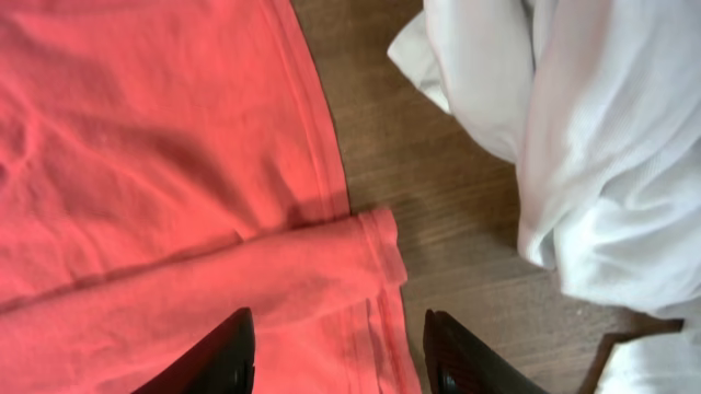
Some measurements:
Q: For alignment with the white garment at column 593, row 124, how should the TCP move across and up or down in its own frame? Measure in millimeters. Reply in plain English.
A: Before approaching the white garment at column 593, row 124, the arm must first move 65mm to the right and 50mm up.
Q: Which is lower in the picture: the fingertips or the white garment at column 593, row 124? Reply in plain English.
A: In the picture, the fingertips appear lower than the white garment at column 593, row 124.
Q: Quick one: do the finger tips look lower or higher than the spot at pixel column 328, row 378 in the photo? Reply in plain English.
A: In the photo, the finger tips appear higher than the spot at pixel column 328, row 378.
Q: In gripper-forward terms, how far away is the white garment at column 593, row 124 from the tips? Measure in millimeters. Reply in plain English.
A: Counting only the direction the gripper points, the white garment at column 593, row 124 is ahead of the jaw tips by 22mm.
